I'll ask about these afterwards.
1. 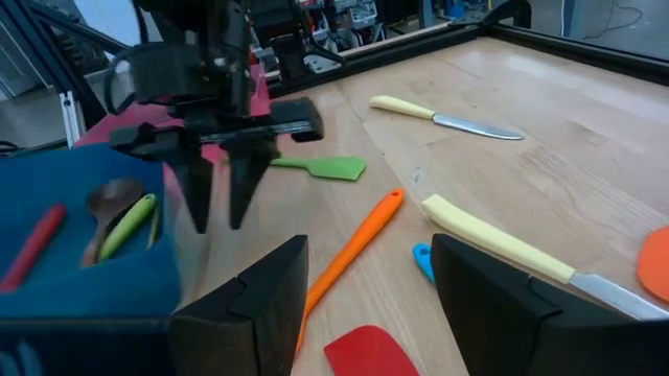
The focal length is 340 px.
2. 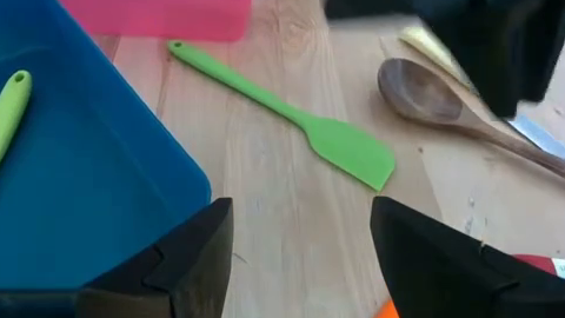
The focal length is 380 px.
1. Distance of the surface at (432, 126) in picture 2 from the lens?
Looks like 29.7cm.
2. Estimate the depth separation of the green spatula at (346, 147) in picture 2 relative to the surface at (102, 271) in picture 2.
6.8cm behind.
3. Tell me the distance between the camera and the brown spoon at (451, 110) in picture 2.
Estimated at 30.6cm.
